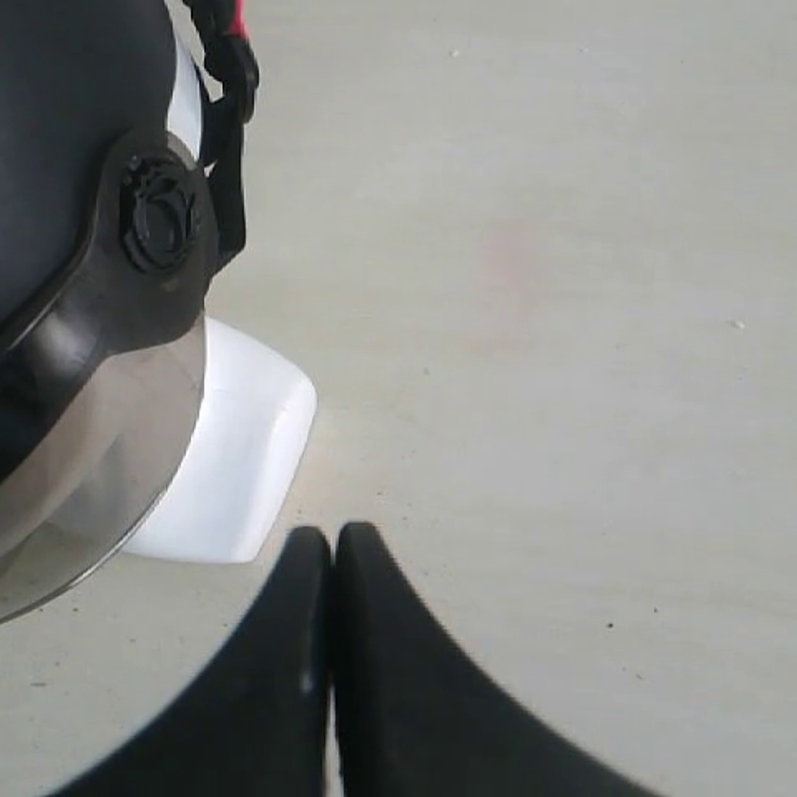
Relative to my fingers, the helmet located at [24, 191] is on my left.
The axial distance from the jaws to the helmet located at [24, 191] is 4 in.
